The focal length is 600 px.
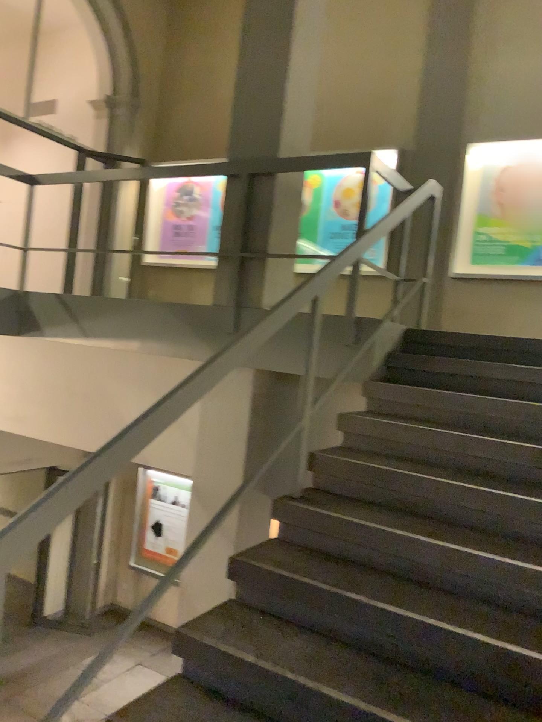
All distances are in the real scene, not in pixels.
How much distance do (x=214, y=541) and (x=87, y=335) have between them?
5.53 ft

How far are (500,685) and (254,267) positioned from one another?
261 centimetres

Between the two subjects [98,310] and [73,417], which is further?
[73,417]

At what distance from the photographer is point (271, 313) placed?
2.26 m

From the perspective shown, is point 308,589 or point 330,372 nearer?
point 308,589

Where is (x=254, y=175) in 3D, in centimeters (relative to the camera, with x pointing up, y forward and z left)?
(107, 363, 10)

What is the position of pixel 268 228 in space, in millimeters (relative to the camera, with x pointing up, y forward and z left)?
(764, 3691, 11)

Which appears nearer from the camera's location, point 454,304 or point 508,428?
point 508,428

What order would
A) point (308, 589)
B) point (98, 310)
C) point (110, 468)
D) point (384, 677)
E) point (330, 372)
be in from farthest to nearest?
point (98, 310) → point (330, 372) → point (308, 589) → point (384, 677) → point (110, 468)

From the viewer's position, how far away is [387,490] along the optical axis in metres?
2.50

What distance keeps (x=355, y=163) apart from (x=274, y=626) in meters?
2.52

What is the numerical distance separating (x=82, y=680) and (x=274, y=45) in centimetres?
342

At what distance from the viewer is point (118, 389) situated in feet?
14.9

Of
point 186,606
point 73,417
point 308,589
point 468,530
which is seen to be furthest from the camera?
point 73,417

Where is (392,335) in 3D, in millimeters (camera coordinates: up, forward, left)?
(103, 3547, -721)

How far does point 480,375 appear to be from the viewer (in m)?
3.14

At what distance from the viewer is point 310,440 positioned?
12.1 ft

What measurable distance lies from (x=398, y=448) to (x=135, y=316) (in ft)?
7.10

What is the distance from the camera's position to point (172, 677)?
1847 mm

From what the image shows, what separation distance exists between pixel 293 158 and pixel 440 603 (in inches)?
102

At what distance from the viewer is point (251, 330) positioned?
2.12 m

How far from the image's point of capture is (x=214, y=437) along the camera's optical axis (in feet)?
12.4

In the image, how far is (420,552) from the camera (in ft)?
7.03
